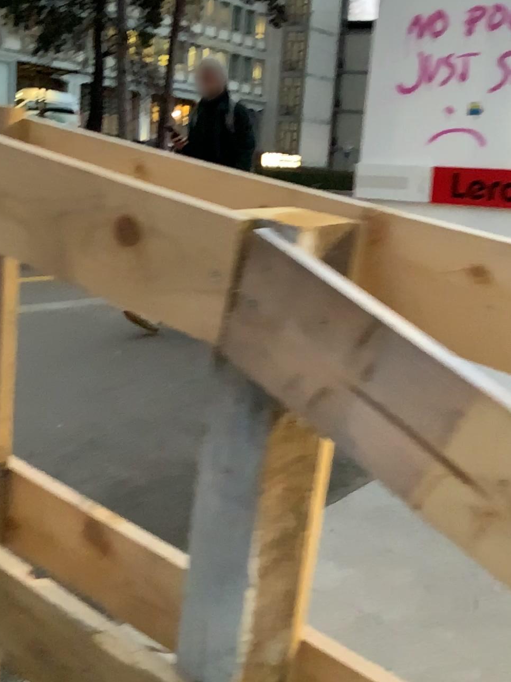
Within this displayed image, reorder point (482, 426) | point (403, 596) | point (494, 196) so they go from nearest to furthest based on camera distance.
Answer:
point (482, 426) → point (403, 596) → point (494, 196)

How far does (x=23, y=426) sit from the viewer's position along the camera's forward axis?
3.37 metres

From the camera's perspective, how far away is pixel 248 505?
0.88m

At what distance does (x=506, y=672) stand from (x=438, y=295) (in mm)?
1431

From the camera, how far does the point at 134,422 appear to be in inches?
134

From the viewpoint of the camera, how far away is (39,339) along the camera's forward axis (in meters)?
4.42

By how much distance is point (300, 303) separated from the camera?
760mm

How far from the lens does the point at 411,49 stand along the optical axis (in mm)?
3419

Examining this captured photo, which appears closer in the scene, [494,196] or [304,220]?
[304,220]

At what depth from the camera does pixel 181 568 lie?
3.51ft

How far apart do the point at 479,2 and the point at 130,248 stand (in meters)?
2.86

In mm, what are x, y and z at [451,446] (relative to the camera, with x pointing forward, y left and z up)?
(707, -162, -87)

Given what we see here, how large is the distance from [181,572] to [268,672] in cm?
19

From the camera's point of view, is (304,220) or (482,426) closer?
(482,426)

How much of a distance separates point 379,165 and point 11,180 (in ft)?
9.24

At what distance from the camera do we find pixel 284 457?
0.89 m

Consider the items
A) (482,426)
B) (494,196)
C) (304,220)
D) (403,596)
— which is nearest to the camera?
(482,426)

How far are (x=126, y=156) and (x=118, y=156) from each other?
0.01m

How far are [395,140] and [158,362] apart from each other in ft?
5.05

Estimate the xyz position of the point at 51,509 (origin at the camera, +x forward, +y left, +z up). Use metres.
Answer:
(1.29, 0.31, -0.26)

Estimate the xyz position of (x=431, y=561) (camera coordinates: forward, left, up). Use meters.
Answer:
(2.35, -0.48, -0.60)

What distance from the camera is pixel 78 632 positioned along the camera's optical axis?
3.29 feet

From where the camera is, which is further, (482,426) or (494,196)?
(494,196)
